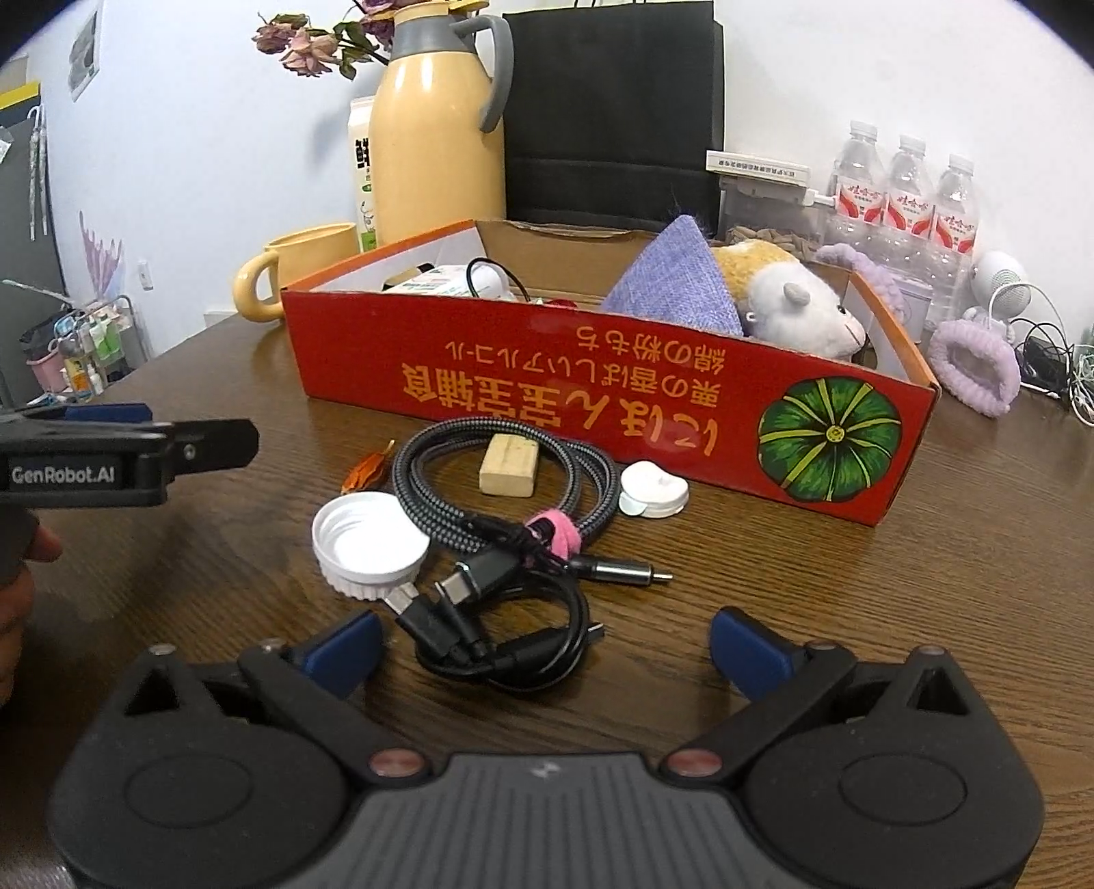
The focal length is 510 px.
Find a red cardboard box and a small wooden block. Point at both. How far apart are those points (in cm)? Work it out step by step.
Red cardboard box: pixel (757, 418), depth: about 18.4 cm
Small wooden block: pixel (507, 473), depth: about 20.1 cm
Difference across the image: about 10.0 cm
Depth difference = 20.1 - 18.4 = 1.7 cm
Total distance = sqrt(difference across the image^2 + depth difference^2) = sqrt(10.0^2 + 1.7^2) = 10.1 cm
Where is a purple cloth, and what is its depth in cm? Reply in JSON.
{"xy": [674, 282], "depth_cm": 24.2}
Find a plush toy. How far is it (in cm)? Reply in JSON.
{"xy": [784, 303], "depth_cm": 21.4}
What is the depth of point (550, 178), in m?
0.489
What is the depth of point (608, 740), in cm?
12.7
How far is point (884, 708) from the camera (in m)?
0.062
